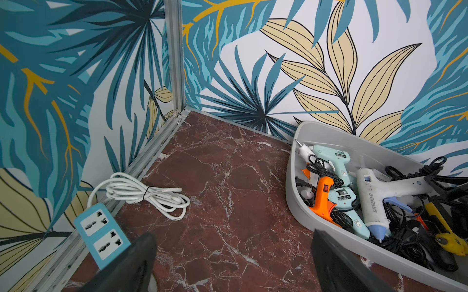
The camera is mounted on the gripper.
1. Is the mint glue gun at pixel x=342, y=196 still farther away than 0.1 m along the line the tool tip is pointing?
yes
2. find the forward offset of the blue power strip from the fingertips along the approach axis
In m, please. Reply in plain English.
In the pointing direction, the distance still to close between the jaws and the blue power strip is 0.122 m.
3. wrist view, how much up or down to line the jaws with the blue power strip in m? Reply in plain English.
In end-effector coordinates, the vertical delta from the gripper's pointing axis to the blue power strip is 0.181 m down.
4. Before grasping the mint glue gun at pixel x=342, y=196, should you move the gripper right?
yes
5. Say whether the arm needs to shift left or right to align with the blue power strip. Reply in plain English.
The blue power strip is positioned to the gripper's left.
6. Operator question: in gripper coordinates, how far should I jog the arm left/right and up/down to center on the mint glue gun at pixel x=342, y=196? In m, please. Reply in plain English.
Aligning the claw with the mint glue gun at pixel x=342, y=196 in the gripper's frame takes 0.268 m right and 0.200 m down.
